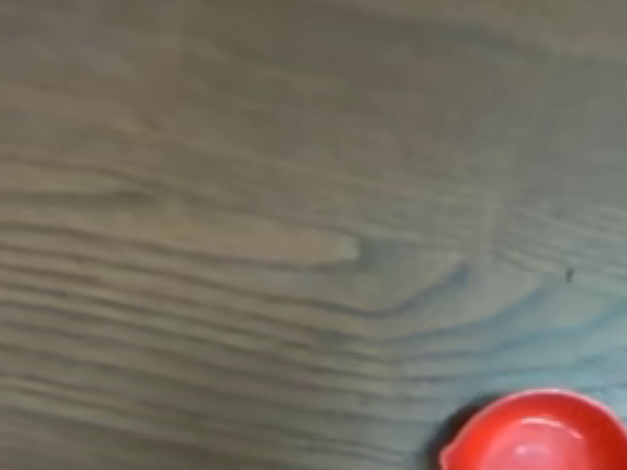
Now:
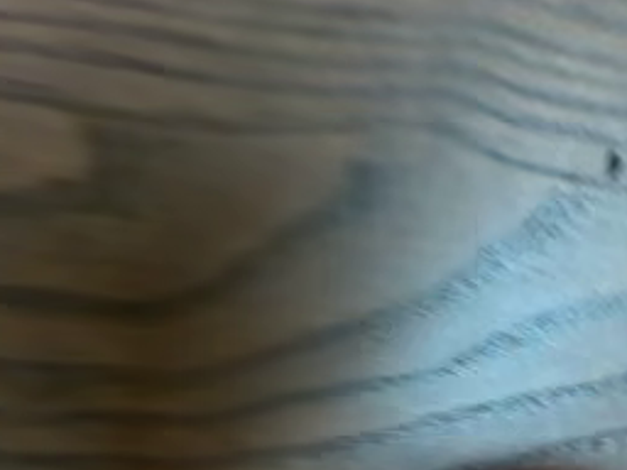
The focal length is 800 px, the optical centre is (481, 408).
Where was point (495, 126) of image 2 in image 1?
[519, 255]
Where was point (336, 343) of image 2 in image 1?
[446, 337]
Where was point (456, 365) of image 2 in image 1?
[496, 352]
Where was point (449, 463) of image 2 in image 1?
[489, 394]
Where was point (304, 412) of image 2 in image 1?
[429, 364]
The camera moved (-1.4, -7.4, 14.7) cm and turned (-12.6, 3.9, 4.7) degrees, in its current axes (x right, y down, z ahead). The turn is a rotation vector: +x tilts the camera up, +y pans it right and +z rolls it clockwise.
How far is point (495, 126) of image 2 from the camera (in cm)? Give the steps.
In image 1: (519, 255)
Lens distortion: small
With the camera's turn undone = (519, 255) rotated by (12.6, -3.9, -4.7) degrees = (444, 61)
Shift in y = 61 - 126 = -65 px
Pixels from centre = 61 - 408 = -347 px
Depth = (focal length * move down - pixels from centre * move ahead) / shift = (800 * (-7.4) - (-347) * 14.7) / (-65) = (-5920 - (-5100.9)) / (-65) = -819.1 / (-65) = 12.6 cm
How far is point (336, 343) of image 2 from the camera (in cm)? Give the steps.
In image 1: (446, 337)
Lens distortion: small
With the camera's turn undone = (446, 337) rotated by (12.6, -3.9, -4.7) degrees = (375, 158)
Shift in y = 158 - 343 = -185 px
Pixels from centre = 158 - 408 = -250 px
Depth = (focal length * move down - pixels from centre * move ahead) / shift = (800 * (-7.4) - (-250) * 14.7) / (-185) = (-5920 - (-3675)) / (-185) = -2245 / (-185) = 12.1 cm
